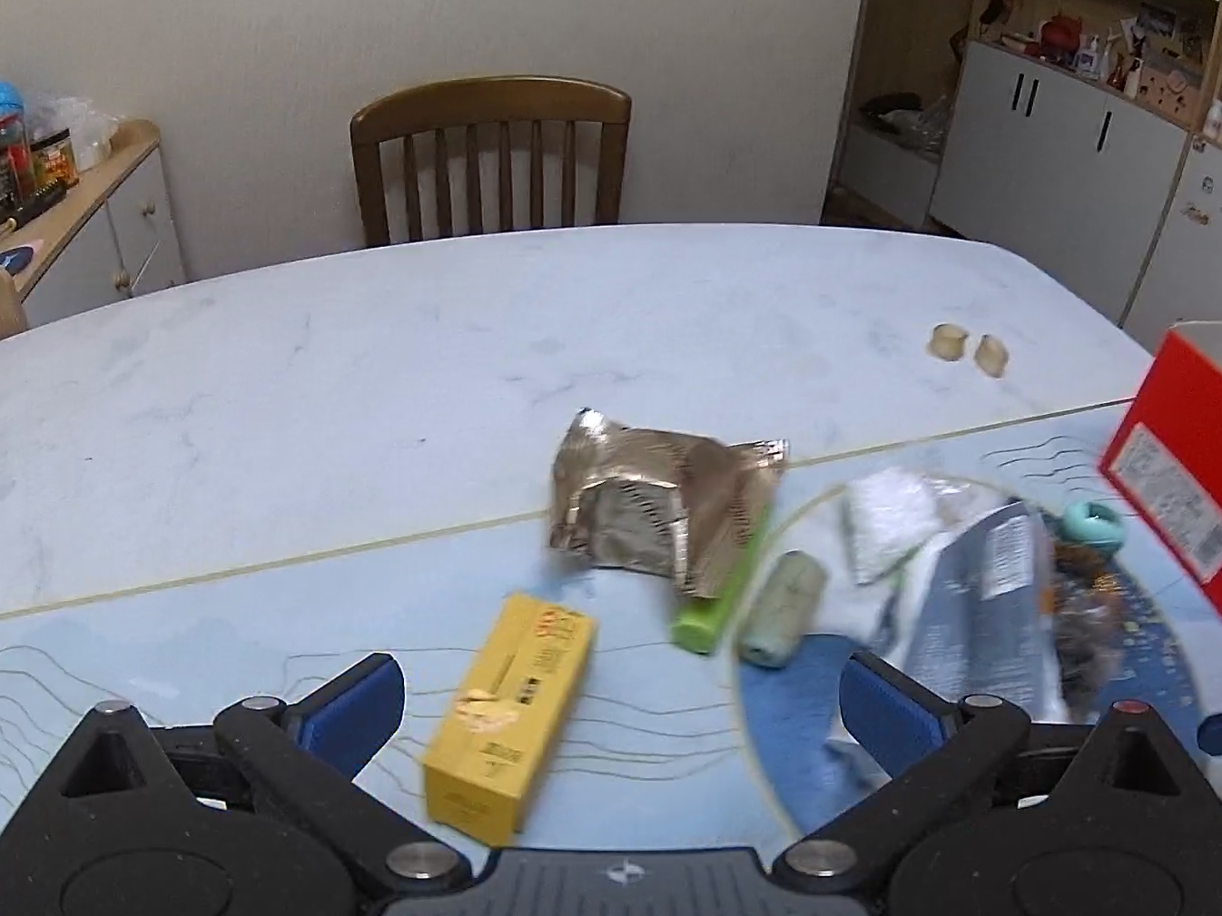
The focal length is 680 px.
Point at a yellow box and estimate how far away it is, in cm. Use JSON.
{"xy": [512, 719], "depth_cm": 19.2}
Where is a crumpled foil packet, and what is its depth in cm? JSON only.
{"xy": [666, 500], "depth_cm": 24.7}
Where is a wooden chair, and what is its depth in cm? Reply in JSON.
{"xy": [489, 156], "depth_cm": 102.2}
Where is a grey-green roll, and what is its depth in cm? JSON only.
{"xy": [780, 608], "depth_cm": 25.0}
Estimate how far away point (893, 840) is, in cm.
6.3
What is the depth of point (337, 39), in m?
0.81
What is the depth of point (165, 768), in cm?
6.6
